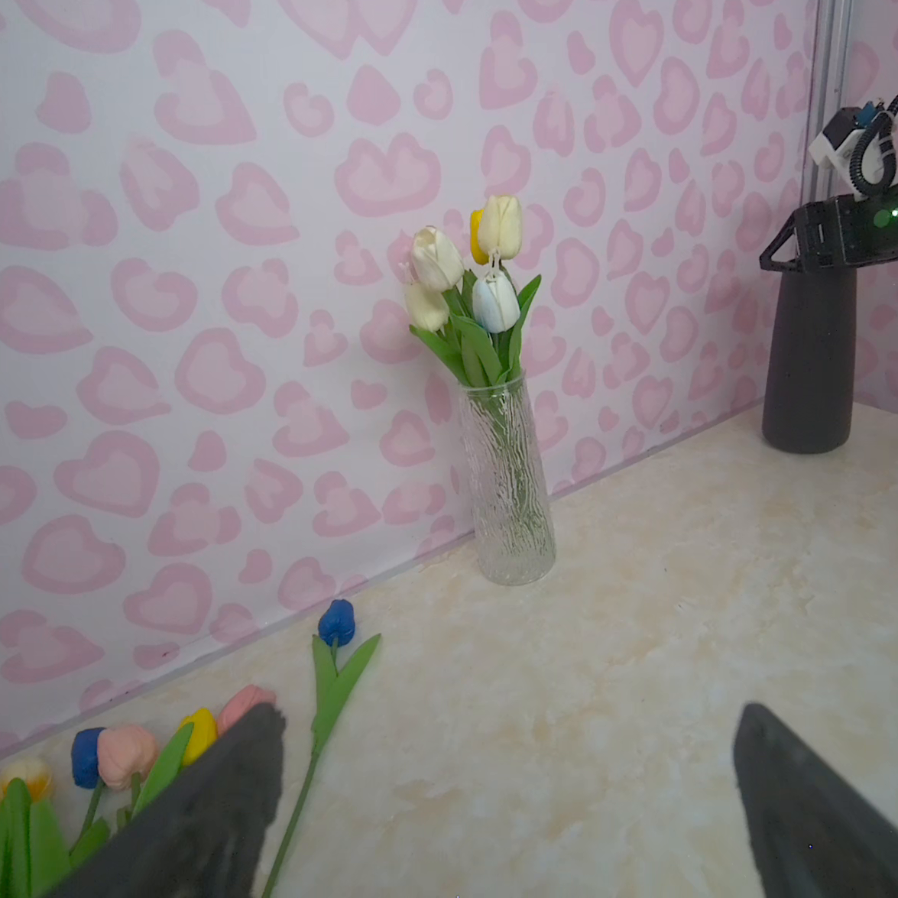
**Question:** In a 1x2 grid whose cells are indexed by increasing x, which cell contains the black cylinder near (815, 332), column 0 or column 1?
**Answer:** column 1

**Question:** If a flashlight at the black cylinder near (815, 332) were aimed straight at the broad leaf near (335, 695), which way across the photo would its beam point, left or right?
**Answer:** left

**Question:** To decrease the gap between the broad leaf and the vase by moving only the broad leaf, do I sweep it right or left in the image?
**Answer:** right

